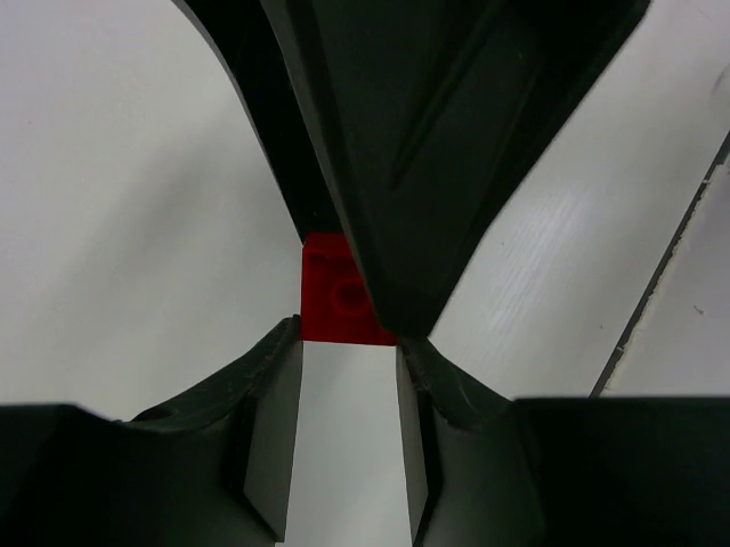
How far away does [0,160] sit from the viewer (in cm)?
31.4

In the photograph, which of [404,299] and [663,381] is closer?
[404,299]

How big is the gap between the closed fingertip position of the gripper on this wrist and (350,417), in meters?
0.205

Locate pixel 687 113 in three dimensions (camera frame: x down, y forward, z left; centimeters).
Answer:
(-13.9, 38.2, -27.5)

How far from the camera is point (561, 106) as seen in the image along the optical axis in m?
0.078

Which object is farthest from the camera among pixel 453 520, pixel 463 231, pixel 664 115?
pixel 664 115

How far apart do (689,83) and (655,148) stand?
0.225ft

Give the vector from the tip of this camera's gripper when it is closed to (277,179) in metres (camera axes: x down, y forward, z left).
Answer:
(-0.050, 0.001, 0.024)

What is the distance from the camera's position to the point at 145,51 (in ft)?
1.084

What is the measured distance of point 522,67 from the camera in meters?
0.080

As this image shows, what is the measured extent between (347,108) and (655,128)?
15.94 inches

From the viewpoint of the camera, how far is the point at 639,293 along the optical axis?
0.367m

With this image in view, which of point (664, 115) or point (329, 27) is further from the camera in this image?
point (664, 115)

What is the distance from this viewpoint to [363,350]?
1.108ft

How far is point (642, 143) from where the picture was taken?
1.232 ft

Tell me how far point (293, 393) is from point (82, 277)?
0.262 metres

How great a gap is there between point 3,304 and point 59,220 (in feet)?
0.227

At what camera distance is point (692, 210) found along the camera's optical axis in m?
0.377

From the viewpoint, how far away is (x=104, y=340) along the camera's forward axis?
0.316 metres

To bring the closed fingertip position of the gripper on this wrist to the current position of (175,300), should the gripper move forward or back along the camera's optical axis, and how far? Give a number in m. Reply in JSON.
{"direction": "forward", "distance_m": 0.174}

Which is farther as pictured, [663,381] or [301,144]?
[663,381]

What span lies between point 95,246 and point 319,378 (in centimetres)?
18.8

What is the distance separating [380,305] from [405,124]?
0.037 meters

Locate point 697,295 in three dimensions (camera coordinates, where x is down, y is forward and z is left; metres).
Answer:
(0.018, 0.370, -0.275)

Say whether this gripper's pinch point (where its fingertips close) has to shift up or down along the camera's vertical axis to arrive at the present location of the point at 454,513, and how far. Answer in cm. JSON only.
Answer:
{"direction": "down", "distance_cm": 1.7}

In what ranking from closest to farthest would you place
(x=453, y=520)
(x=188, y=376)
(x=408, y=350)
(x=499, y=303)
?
1. (x=453, y=520)
2. (x=408, y=350)
3. (x=188, y=376)
4. (x=499, y=303)

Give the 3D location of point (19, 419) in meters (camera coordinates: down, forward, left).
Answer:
(0.011, 0.034, 0.027)
